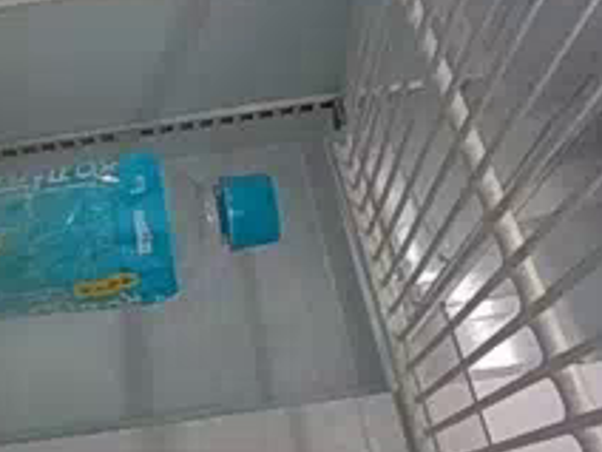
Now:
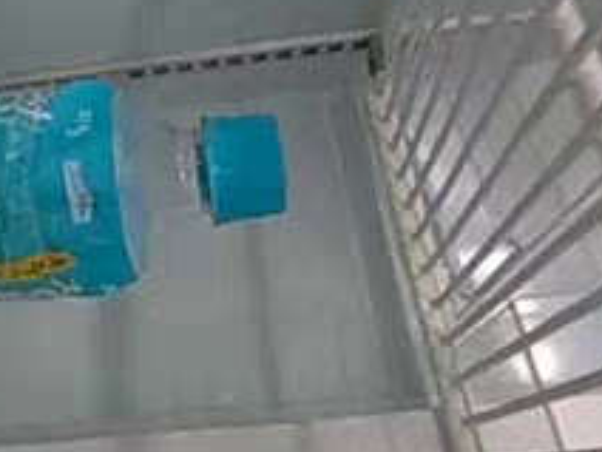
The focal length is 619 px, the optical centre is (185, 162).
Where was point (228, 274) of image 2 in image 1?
[227, 293]
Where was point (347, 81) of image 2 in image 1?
[318, 133]
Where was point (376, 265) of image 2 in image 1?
[345, 282]
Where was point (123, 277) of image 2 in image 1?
[169, 289]
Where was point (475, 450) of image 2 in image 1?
[425, 421]
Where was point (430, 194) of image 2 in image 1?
[384, 222]
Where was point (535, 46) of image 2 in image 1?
[441, 125]
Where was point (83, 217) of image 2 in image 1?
[145, 248]
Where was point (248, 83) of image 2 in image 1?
[238, 137]
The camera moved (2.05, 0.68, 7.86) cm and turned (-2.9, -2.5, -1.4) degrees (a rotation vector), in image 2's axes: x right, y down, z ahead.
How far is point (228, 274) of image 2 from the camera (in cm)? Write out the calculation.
In image 1: (227, 293)
Lens distortion: small
Corrected for the turn = (227, 293) rotated by (2.9, 2.5, 1.4) degrees = (251, 262)
Shift in x = 251 - 228 = 23 px
Pixels from centre = 251 - 185 = 66 px
Depth = (focal length × move right - pixels from centre × move ahead) / shift = (619 × 2.05 - 66 × 7.86) / 23 = (1268.95 - 518.76) / 23 = 750.19 / 23 = 32.6 cm
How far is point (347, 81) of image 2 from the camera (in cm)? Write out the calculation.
In image 1: (318, 133)
Lens distortion: small
Corrected for the turn = (318, 133) rotated by (2.9, 2.5, 1.4) degrees = (348, 105)
Shift in y = 105 - 81 = 24 px
Pixels from centre = 105 - 162 = -57 px
Depth = (focal length × move down - pixels from centre × move ahead) / shift = (619 × 0.68 - (-57) × 7.86) / 24 = (420.92 - (-448.02)) / 24 = 868.94 / 24 = 36.2 cm
